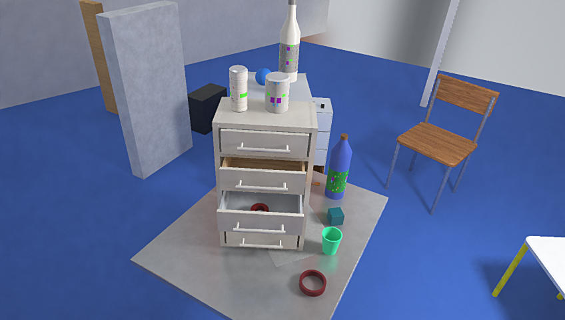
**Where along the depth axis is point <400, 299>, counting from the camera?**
1.99 m

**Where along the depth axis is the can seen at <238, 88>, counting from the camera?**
1.05 m

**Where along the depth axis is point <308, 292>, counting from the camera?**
1.18 m

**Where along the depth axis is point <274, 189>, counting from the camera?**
1.05 m

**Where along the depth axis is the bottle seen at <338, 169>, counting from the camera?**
1.50 m

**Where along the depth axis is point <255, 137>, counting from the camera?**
1.05 m

